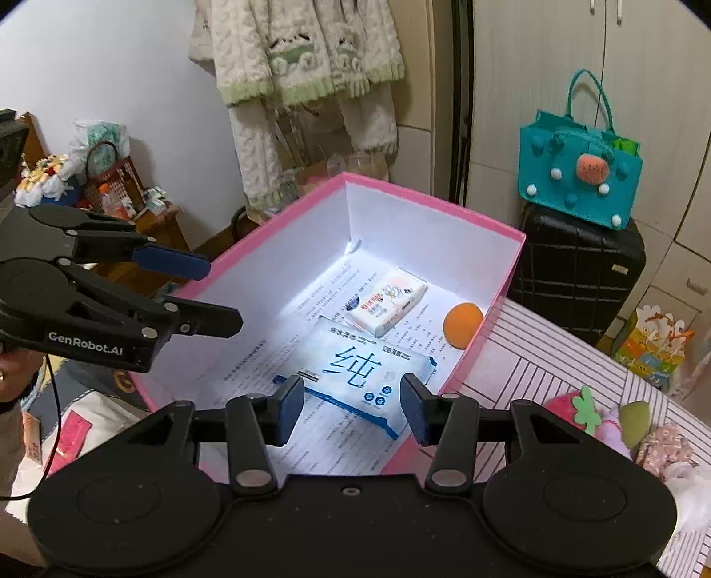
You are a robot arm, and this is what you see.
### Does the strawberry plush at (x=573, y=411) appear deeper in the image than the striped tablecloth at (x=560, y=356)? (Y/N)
N

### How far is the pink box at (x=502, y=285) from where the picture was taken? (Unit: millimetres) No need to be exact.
218 millimeters

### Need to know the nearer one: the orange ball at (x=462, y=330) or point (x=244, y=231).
The orange ball at (x=462, y=330)

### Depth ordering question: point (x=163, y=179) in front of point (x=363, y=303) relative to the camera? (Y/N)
N

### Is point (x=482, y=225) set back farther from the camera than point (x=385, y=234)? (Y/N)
N

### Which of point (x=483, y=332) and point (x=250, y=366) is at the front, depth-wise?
Point (x=483, y=332)

